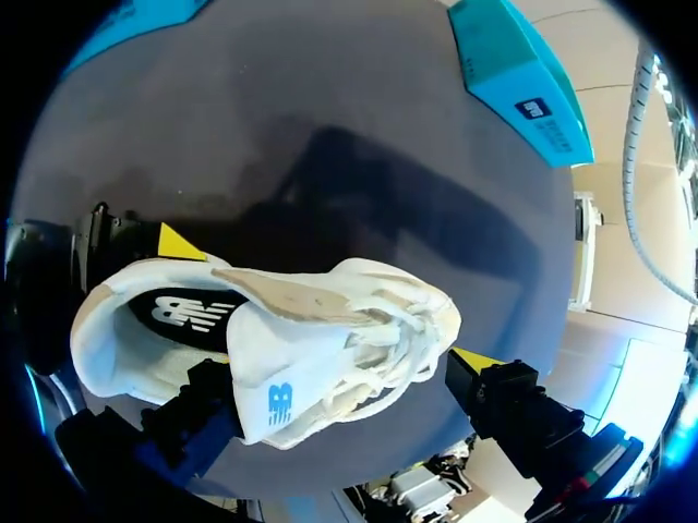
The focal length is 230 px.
How far does the dark insole at (191,316) sit from the point at (374,163)? No need to be exact. About 8 in
What is the depth value of the dark insole at (191,316)? No need to be exact. About 4 in
How far off is the point at (450,264) from the point at (332,104)? No need to be exact. About 9 in
How much distance separates the camera from the point at (429,331)? No need to be exact. About 6 in
I want the one farther from the camera, the point at (332,104) or the point at (450,264). The point at (450,264)
Estimate depth: the point at (303,145). No need to be exact. About 7 in
Give me the range from the camera to the point at (374,163). No need to be exact. About 8 in
Tell me how far into the scene the point at (380,122) sits, measured from the camera. No need to be exact. About 8 in
